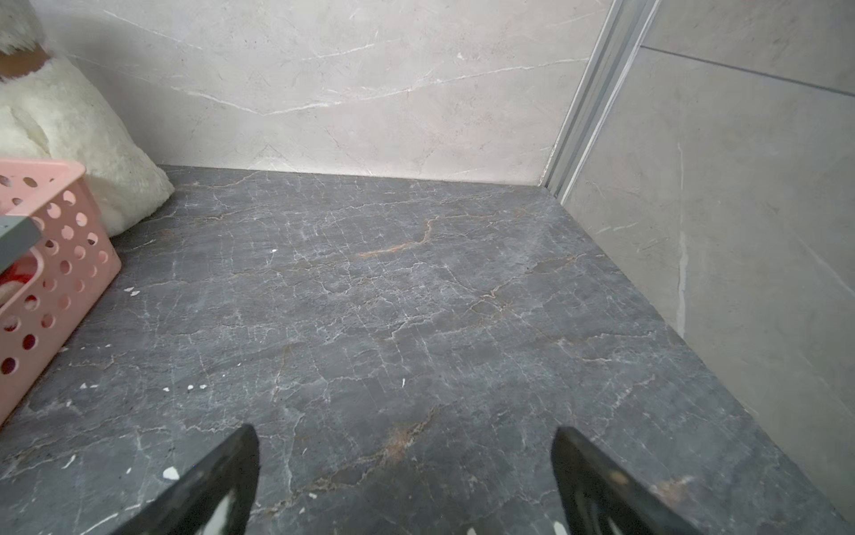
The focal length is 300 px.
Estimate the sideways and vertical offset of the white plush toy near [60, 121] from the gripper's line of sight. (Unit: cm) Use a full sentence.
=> To center the white plush toy near [60, 121] on the tool axis, the gripper moves 26.0 cm to the left and 8.0 cm up.
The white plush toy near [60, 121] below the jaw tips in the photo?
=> No.
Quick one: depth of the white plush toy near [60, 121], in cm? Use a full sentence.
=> Relative to the camera, the white plush toy near [60, 121] sits at a depth of 21.9 cm.
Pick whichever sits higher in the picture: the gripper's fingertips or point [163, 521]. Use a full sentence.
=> In the picture, the gripper's fingertips appear higher than point [163, 521].
